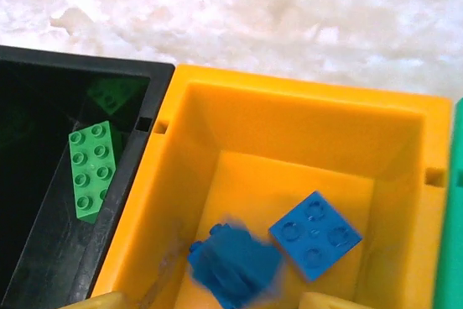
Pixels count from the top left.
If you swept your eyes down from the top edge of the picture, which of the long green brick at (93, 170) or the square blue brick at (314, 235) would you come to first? the long green brick
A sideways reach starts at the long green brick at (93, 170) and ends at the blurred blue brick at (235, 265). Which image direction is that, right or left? right
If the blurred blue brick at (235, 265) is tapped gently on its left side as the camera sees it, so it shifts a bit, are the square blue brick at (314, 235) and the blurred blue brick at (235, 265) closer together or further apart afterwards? closer together
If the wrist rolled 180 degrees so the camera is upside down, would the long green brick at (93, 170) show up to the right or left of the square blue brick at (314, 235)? right
